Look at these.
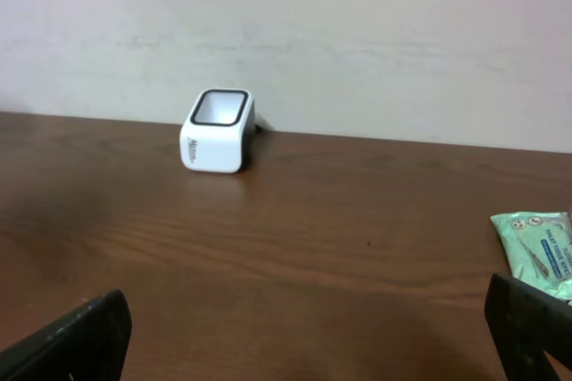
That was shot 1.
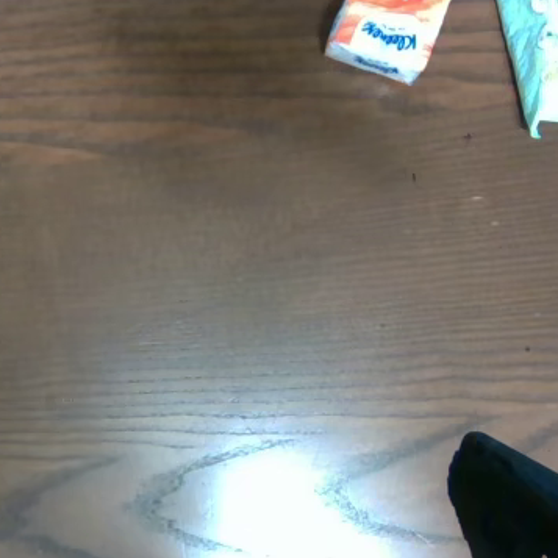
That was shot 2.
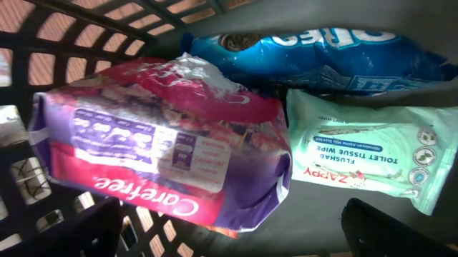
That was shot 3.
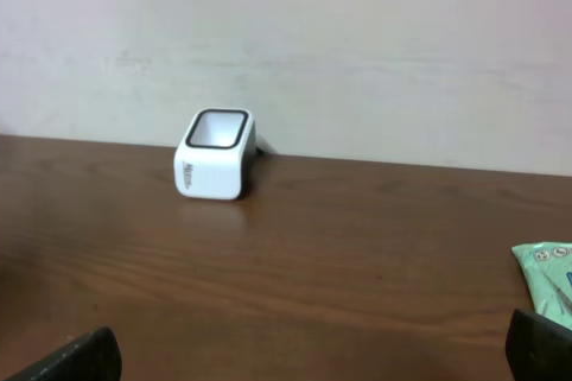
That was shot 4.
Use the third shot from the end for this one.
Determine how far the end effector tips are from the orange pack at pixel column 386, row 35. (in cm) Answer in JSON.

{"value_cm": 25.5}

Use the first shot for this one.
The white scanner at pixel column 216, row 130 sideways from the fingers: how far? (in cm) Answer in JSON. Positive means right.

{"right_cm": -11.2}

